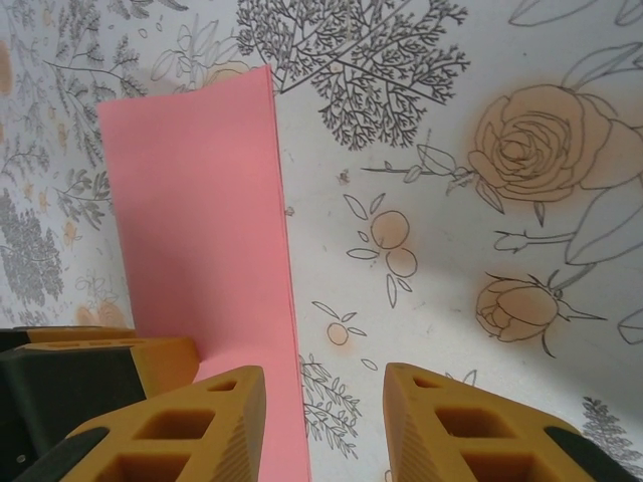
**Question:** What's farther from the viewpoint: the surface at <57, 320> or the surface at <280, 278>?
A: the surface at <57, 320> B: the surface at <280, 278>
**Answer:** A

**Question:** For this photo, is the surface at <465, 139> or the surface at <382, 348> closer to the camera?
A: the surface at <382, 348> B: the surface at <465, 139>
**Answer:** B

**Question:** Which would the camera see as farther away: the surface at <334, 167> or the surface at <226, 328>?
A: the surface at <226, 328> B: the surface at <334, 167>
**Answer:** A

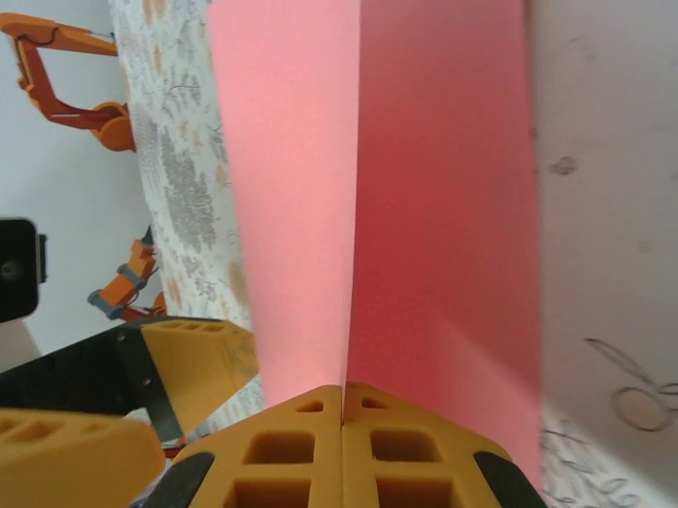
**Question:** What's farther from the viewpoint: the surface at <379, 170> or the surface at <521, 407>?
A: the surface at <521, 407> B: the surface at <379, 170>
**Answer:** B

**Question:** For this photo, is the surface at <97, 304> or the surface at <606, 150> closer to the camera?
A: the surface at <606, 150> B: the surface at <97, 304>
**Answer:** A

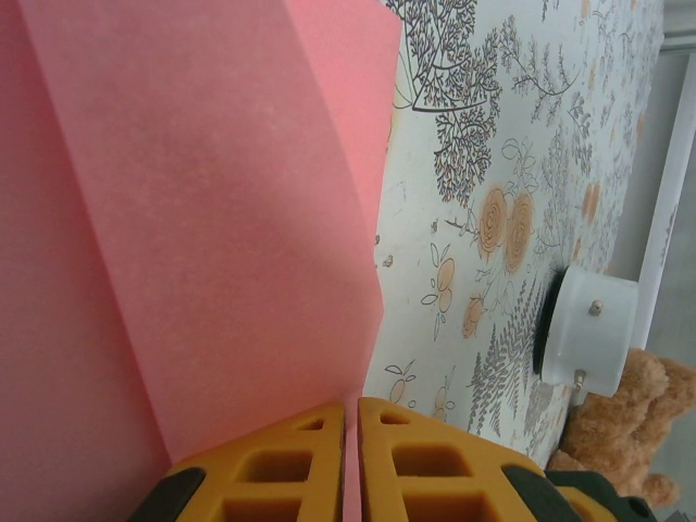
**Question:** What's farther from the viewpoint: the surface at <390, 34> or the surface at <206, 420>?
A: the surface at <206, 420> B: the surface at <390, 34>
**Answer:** B

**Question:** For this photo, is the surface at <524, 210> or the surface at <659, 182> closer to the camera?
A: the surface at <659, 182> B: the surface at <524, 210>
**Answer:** B

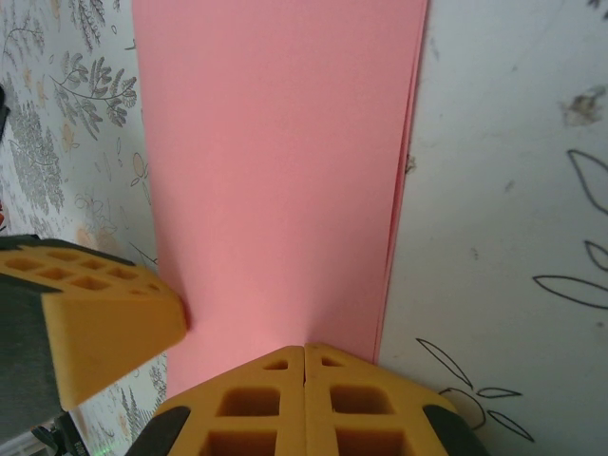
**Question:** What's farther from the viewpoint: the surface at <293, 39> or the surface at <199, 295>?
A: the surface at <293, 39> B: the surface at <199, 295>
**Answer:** B

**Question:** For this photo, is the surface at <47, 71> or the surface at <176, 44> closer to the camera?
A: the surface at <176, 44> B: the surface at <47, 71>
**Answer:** A

